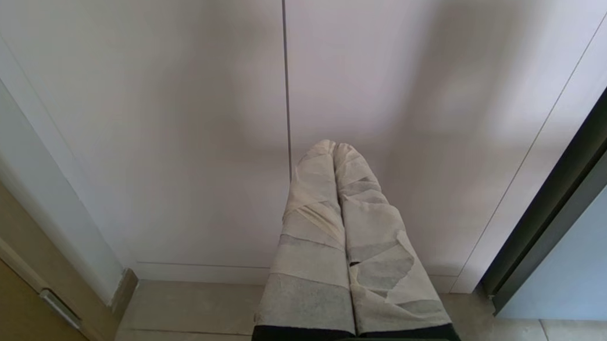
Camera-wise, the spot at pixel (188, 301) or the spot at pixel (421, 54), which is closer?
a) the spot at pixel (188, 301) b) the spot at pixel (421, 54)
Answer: b
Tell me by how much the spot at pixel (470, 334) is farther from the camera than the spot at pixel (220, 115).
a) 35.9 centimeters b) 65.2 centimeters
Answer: a
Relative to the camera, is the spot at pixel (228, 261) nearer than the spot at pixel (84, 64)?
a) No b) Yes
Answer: a
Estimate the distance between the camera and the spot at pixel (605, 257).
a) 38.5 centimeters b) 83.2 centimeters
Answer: b
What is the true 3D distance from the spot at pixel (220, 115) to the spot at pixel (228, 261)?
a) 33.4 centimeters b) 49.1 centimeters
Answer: b
